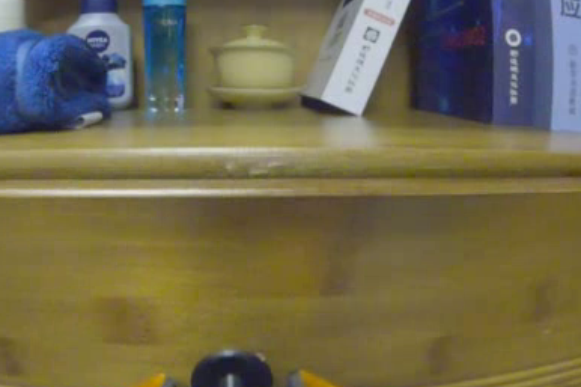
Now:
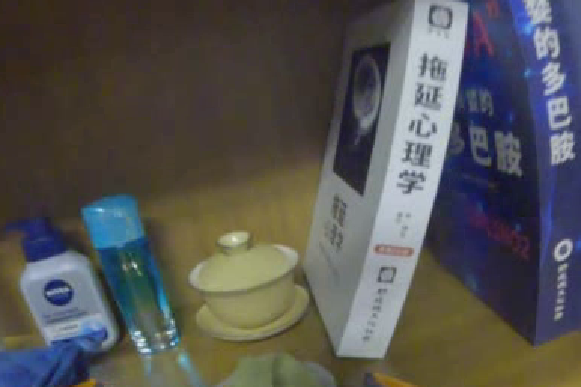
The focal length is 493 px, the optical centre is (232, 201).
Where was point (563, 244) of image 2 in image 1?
[512, 33]
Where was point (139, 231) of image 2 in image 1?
[181, 0]
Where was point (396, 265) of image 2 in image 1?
[379, 29]
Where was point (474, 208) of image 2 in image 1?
[449, 32]
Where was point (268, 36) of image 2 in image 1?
out of view
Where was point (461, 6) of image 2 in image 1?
out of view
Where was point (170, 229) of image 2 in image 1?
[198, 40]
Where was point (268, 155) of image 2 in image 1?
[293, 0]
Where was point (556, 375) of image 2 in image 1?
[505, 128]
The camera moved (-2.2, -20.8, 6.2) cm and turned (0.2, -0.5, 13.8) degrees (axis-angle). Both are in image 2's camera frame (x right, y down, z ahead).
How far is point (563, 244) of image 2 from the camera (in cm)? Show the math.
Same point in image 1: (512, 33)
Lens distortion: too large to triangulate
Depth: about 22.9 cm
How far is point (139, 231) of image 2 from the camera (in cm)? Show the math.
Same point in image 1: (181, 0)
Lens distortion: too large to triangulate
Depth: about 34.6 cm
